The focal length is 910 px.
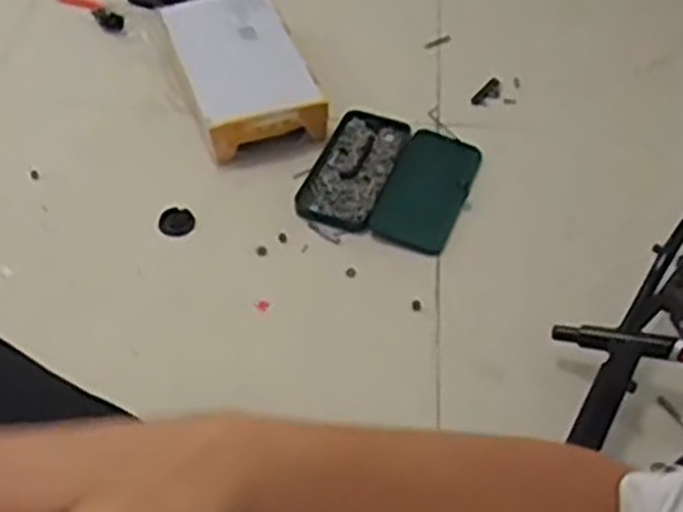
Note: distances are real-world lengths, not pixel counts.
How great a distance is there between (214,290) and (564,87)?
717mm

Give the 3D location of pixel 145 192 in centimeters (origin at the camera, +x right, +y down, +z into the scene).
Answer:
(-30.7, -9.9, 141.7)

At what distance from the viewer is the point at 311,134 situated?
1466mm

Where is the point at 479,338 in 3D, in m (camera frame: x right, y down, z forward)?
(0.192, 0.115, 1.263)

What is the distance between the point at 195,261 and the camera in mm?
1343

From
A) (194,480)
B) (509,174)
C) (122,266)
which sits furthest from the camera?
(509,174)

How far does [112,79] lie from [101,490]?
1410 millimetres

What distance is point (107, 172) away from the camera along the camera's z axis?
1450 mm

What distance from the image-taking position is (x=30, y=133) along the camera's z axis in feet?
4.896

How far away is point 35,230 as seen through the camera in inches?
54.11

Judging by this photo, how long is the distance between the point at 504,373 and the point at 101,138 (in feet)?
2.467

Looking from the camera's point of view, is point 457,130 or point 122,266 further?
point 457,130

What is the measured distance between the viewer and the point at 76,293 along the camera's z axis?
1316mm

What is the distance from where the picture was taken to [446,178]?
1.455m

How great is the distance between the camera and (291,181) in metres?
1.431

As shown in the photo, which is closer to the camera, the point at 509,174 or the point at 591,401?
the point at 591,401

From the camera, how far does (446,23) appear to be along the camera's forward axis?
1.710 meters

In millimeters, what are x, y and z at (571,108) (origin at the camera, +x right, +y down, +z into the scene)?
(396, -253, 1575)

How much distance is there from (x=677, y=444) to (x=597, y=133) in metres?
0.610

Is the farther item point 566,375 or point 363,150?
point 363,150

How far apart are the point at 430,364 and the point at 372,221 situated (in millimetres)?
259

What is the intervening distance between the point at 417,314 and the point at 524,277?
7.71 inches

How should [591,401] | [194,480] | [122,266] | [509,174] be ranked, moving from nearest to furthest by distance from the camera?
[194,480] → [591,401] → [122,266] → [509,174]
